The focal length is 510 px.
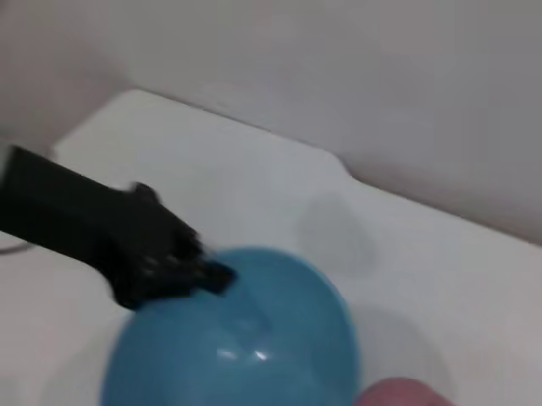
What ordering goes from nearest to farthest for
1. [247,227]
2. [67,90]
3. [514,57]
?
1. [514,57]
2. [247,227]
3. [67,90]

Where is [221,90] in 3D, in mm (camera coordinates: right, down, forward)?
(-63, -128, 581)

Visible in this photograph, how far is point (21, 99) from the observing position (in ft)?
3.01

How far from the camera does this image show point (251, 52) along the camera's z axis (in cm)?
50.3

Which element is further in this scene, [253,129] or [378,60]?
[253,129]

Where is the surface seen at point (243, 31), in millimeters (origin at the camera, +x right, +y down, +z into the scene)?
(-32, -164, 488)

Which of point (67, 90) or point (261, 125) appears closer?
point (261, 125)

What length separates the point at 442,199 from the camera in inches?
20.42

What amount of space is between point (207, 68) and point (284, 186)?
157 millimetres

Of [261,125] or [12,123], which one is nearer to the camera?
[261,125]

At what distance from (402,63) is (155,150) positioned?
318 mm

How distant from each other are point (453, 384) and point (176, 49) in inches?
17.03

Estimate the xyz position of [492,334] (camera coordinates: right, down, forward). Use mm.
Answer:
(179, 108, 430)

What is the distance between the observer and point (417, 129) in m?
0.47

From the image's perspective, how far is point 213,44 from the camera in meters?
0.53

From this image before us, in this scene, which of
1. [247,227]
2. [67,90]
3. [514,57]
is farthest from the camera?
[67,90]

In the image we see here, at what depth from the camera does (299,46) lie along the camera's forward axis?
0.47m

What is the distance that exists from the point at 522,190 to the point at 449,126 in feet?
0.29

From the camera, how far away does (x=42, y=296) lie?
0.50m

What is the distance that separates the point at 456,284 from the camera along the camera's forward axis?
0.47 meters

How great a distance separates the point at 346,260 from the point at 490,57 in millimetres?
221

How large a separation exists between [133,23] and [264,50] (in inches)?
7.11

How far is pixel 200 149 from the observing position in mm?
600
